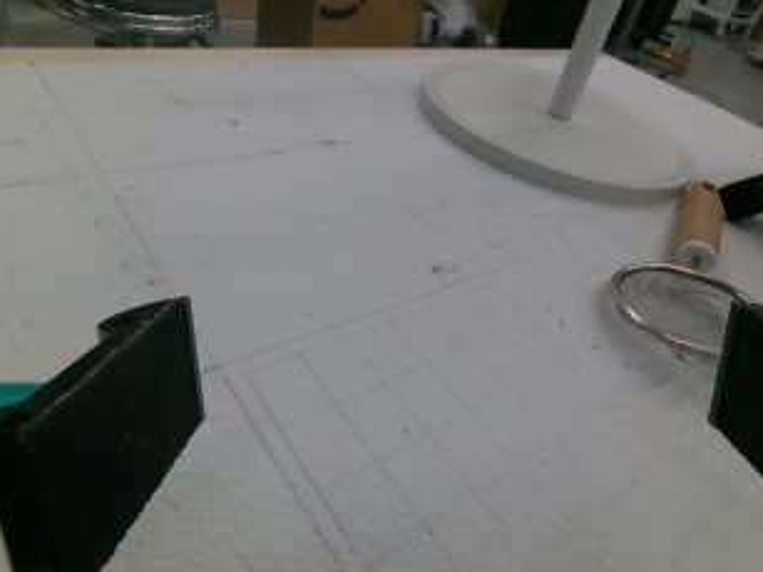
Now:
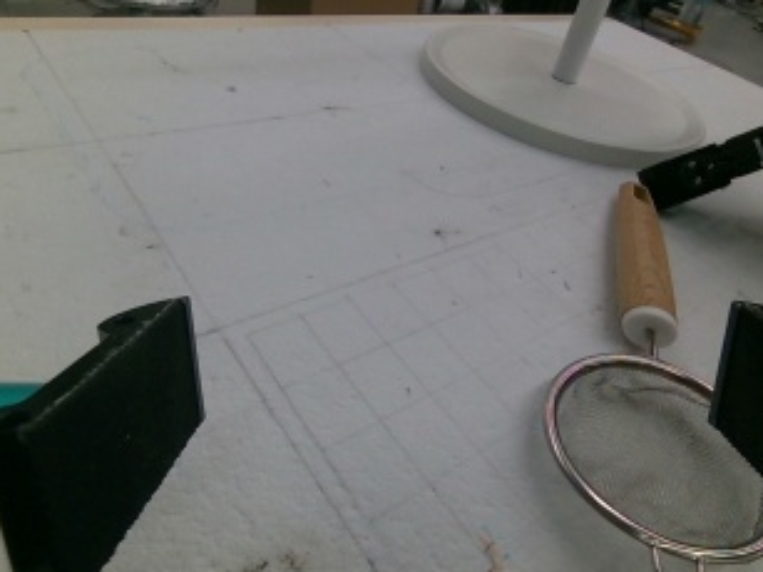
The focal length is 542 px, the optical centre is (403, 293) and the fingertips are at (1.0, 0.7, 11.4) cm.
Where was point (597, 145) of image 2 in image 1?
[592, 182]
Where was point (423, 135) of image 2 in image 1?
[421, 170]
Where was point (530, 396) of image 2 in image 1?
[527, 437]
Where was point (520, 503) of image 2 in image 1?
[516, 547]
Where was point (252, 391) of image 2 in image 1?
[250, 431]
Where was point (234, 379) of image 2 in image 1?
[233, 419]
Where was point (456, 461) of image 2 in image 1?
[452, 503]
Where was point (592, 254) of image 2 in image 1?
[587, 292]
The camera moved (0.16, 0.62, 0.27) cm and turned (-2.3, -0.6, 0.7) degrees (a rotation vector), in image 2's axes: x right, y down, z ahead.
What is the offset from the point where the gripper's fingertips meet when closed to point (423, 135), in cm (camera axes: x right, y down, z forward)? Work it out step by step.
In image 1: (421, 170)
Lens distortion: small
Without the rotation = (421, 170) rotated by (2.3, 0.6, -0.7) degrees = (425, 147)
Parallax in y = 147 - 135 = 12 px
Pixels from centre = 147 - 293 = -146 px
Depth = (focal length × move down - pixels from centre × move ahead) / parallax = (542 × 0.62 - (-146) × 0.27) / 12 = (336.04 - (-39.42)) / 12 = 375.46 / 12 = 31.3 cm
Right of the camera = (x - centre x) × depth / focal length = (423 - 403) × 31.3 / 542 = 1.2 cm
Down from the camera = (y - centre y) × depth / focal length = (135 - 293) × 31.3 / 542 = -9.1 cm
From the fingertips = (right, down, depth) - fingertips = (1.2, -9.1, 31.3) - (1.0, 0.7, 11.4) = (0.2, -9.8, 19.9) cm
Would the fingertips close on that exact spot? no
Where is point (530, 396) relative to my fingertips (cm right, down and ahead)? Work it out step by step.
In image 1: (527, 437)
Lens distortion: small
Without the rotation = (527, 437) rotated by (2.3, 0.6, -0.7) degrees = (533, 413)
Parallax in y = 413 - 396 = 17 px
Pixels from centre = 413 - 293 = 120 px
Depth = (focal length × move down - pixels from centre × move ahead) / parallax = (542 × 0.62 - 120 × 0.27) / 17 = (336.04 - 32.4) / 17 = 303.64 / 17 = 17.9 cm
Right of the camera = (x - centre x) × depth / focal length = (530 - 403) × 17.9 / 542 = 4.2 cm
Down from the camera = (y - centre y) × depth / focal length = (396 - 293) × 17.9 / 542 = 3.4 cm
From the fingertips = (right, down, depth) - fingertips = (4.2, 3.4, 17.9) - (1.0, 0.7, 11.4) = (3.2, 2.7, 6.5) cm
Would the fingertips close on that exact spot? no
